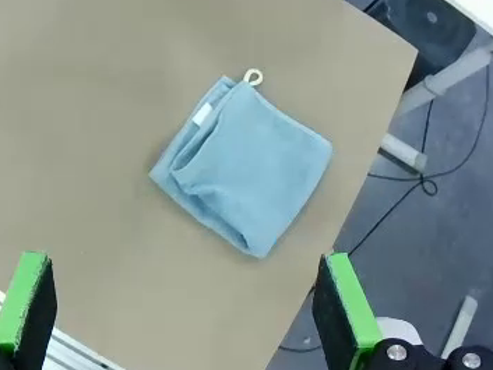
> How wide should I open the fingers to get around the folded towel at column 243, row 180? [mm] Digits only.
181
